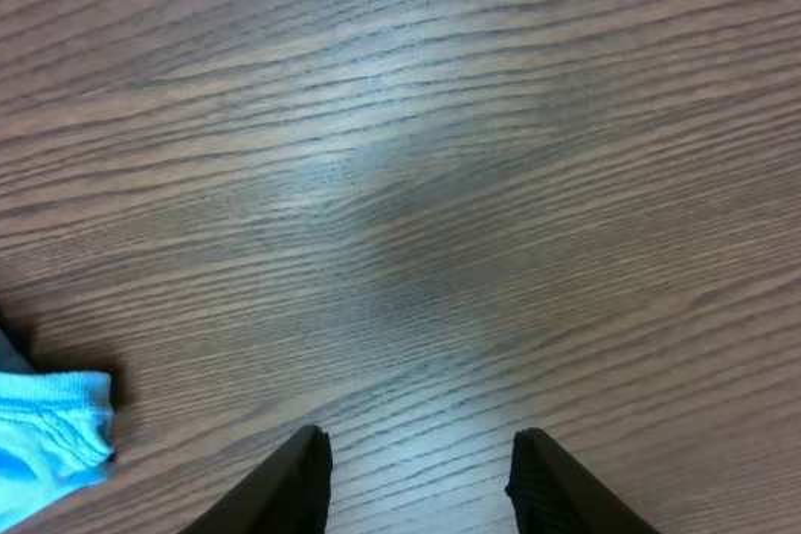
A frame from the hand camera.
forward gap from the gripper tips along the gripper's pointing direction to the corner fabric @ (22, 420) = 4.3 inches
the corner fabric horizontal side vs hand = Left
